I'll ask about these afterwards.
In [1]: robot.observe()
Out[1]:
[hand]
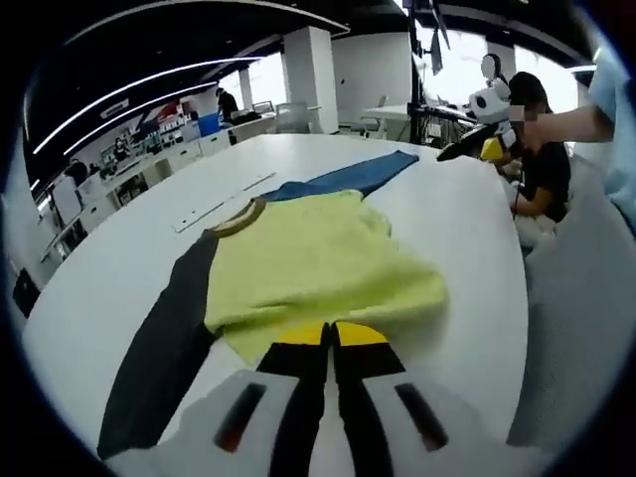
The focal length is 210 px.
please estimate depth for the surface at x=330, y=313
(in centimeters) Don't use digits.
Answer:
Nineteen centimetres
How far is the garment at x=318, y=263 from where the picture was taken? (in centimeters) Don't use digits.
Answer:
Twenty-three centimetres
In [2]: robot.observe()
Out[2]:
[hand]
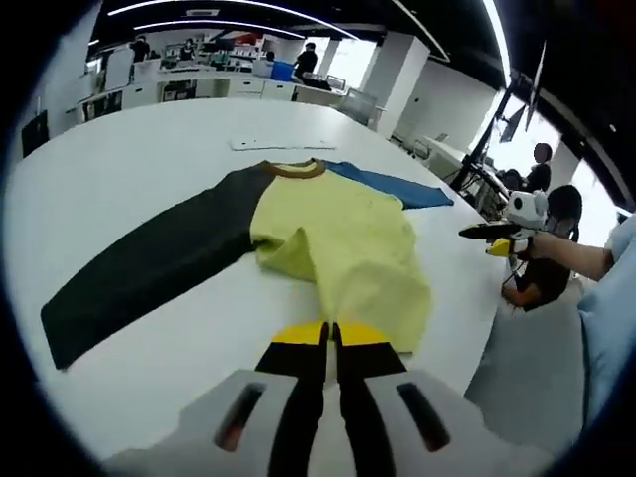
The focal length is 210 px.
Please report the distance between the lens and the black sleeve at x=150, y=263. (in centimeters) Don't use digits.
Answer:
Sixteen centimetres
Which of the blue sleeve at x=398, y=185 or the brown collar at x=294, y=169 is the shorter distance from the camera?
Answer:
The brown collar
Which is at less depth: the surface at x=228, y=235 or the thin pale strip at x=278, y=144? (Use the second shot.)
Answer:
The surface at x=228, y=235
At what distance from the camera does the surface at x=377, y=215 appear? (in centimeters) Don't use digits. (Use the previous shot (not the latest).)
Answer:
Thirty-two centimetres
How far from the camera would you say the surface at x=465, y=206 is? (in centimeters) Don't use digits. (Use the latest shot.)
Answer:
Sixty-five centimetres
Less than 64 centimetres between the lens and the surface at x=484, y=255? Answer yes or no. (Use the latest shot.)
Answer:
Yes
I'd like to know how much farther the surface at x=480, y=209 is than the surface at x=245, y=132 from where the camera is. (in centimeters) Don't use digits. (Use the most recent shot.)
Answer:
One hundred twenty centimetres
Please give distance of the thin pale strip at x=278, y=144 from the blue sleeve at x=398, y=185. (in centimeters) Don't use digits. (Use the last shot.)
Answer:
Thirty-one centimetres
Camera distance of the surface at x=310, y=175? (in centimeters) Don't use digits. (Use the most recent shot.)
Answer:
Thirty-nine centimetres
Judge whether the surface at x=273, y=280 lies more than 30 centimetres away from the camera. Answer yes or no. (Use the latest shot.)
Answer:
No
